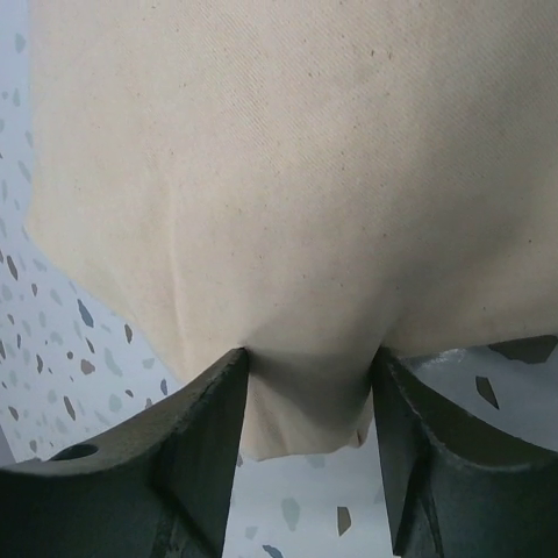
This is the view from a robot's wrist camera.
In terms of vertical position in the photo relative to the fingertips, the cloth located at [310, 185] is further up.
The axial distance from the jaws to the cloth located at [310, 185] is 0.6 centimeters.
